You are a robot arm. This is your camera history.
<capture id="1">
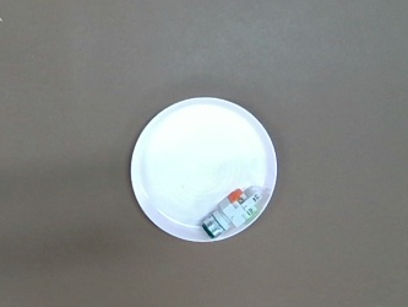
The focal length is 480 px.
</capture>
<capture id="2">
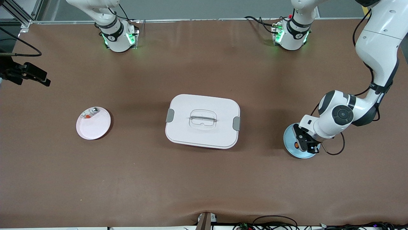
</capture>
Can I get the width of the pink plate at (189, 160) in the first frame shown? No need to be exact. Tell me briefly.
The pink plate at (189, 160) in the first frame shown: about 7 inches.
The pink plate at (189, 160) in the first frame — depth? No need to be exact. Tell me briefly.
I'd estimate 24 inches.
